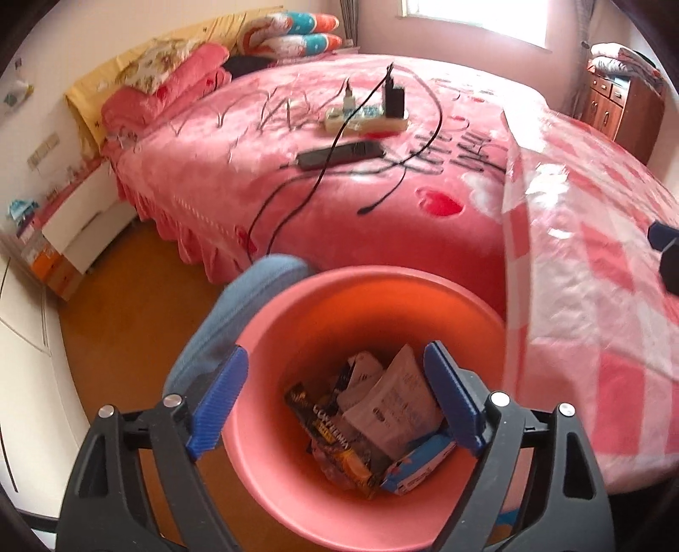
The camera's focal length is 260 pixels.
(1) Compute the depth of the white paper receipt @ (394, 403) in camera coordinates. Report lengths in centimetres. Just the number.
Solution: 22.8
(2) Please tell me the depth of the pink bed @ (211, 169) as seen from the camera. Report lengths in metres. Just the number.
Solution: 0.438
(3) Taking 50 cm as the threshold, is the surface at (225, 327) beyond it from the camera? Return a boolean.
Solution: false
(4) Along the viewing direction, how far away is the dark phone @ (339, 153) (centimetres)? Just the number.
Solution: 38.5
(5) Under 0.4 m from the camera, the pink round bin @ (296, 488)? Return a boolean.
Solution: true
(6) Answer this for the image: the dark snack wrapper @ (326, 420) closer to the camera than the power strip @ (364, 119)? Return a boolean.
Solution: true
